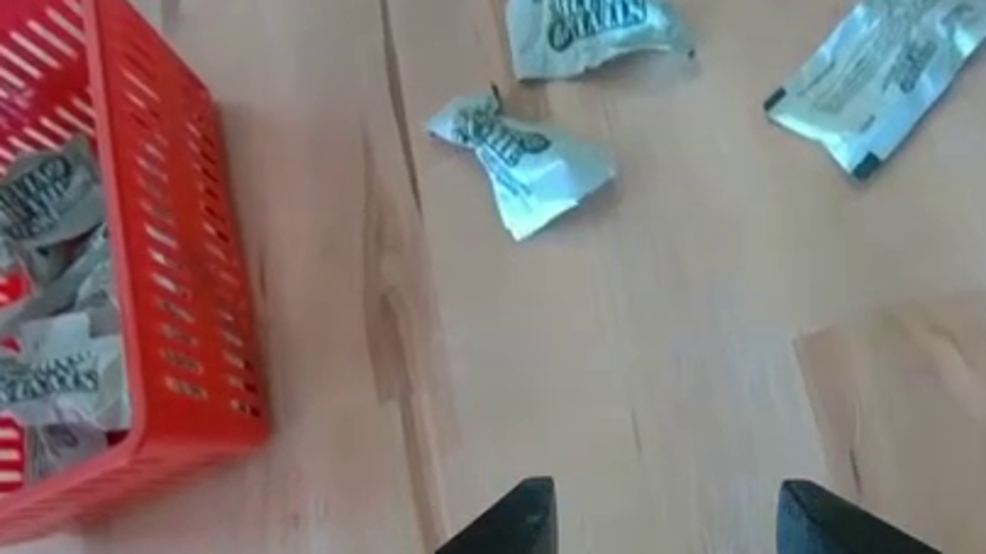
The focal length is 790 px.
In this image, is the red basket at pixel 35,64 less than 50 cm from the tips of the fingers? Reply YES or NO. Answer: YES
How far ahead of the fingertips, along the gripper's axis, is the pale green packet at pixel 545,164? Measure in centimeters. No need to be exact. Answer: 11 cm
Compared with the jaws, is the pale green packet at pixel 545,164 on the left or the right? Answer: left
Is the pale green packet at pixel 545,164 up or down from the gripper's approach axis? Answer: up
